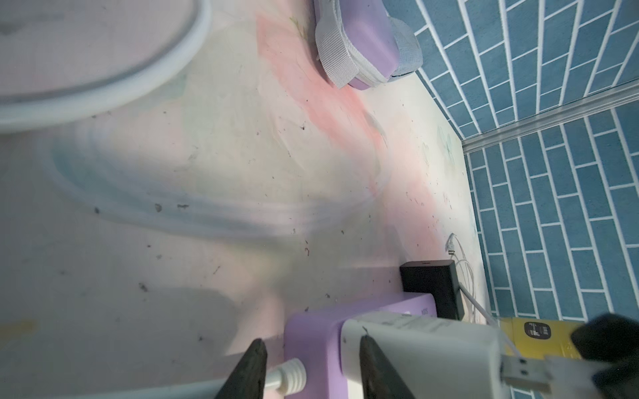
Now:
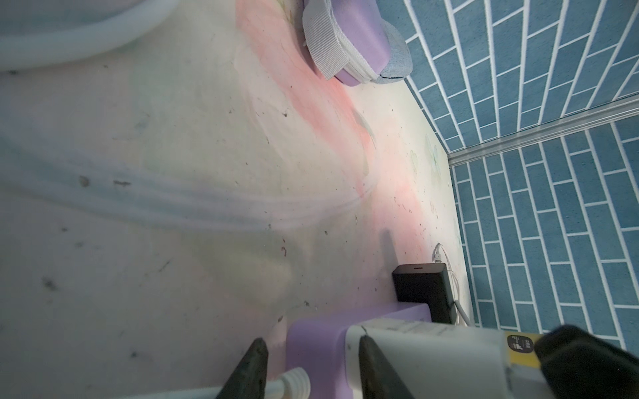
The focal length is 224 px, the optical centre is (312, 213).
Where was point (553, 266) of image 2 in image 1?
[574, 252]
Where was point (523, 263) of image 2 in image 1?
[542, 250]
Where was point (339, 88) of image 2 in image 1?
[350, 93]
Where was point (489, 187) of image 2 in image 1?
[506, 173]
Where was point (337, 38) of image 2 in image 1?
[348, 52]
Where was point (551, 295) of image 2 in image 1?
[572, 281]
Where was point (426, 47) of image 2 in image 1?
[437, 37]
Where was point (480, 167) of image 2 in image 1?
[496, 153]
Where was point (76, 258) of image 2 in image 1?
[157, 267]
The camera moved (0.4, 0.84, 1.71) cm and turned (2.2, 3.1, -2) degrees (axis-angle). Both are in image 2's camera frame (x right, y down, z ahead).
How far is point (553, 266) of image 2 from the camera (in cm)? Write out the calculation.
Match in image 1: (574, 252)
Lens distortion: small
Without the rotation = (574, 252) rotated by (-2.2, -3.1, 2) degrees = (547, 267)
Disparity in x = 547 - 553 = -6 px, too small to triangulate
Depth: about 55.2 cm
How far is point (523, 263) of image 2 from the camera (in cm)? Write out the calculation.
Match in image 1: (542, 250)
Lens distortion: small
Without the rotation = (542, 250) rotated by (-2.2, -3.1, 2) degrees = (518, 264)
Disparity in x = 518 - 523 = -5 px, too small to triangulate
Depth: about 58.8 cm
